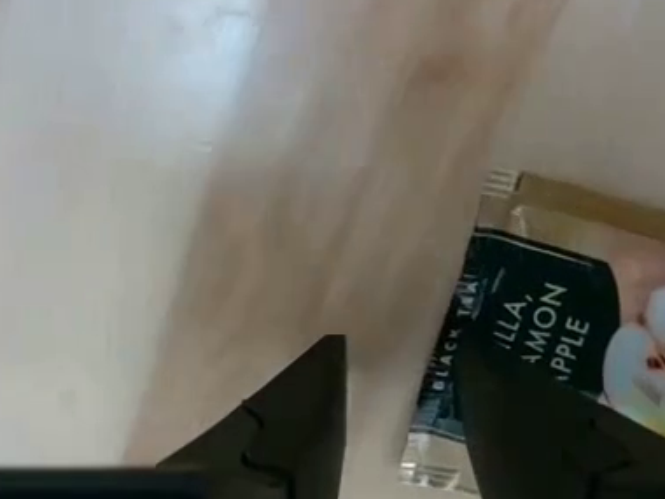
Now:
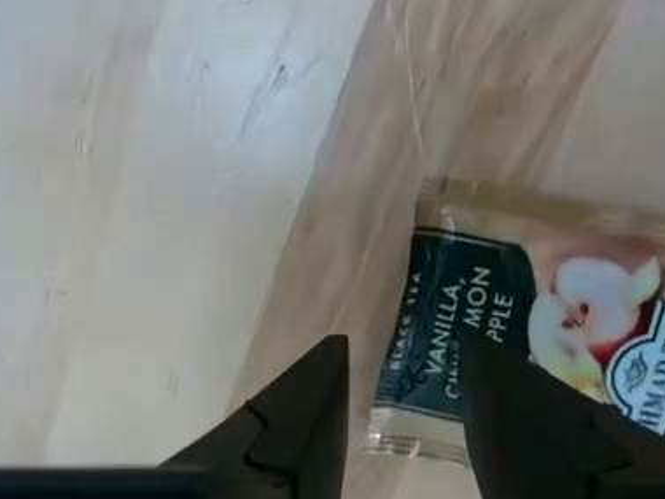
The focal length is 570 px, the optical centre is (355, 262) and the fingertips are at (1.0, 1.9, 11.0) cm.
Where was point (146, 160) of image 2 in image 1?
[18, 136]
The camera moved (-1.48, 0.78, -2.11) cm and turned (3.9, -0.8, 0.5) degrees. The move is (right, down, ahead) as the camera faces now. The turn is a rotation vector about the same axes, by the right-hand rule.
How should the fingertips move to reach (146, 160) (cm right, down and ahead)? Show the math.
In image 1: (18, 136)
Lens distortion: small
With the camera's turn undone = (18, 136) rotated by (-3.9, 0.8, -0.5) degrees = (32, 180)
Shift in x = 32 - 146 = -114 px
Pixels from centre = 32 - 355 = -323 px
Depth = (focal length · move right - pixels from centre · move ahead) / shift = (570 · (-1.48) - (-323) · (-2.11)) / (-114) = (-843.6 - 681.53) / (-114) = -1525.13 / (-114) = 13.4 cm
Right of the camera = (x - centre x) · depth / focal length = (146 - 355) · 13.4 / 570 = -4.9 cm
Down from the camera = (y - centre y) · depth / focal length = (160 - 262) · 13.4 / 570 = -2.4 cm
Offset = (right, down, depth) - fingertips = (-4.9, -2.4, 13.4) - (1.0, 1.9, 11.0) = (-5.9, -4.3, 2.4) cm
Between the fingers? no
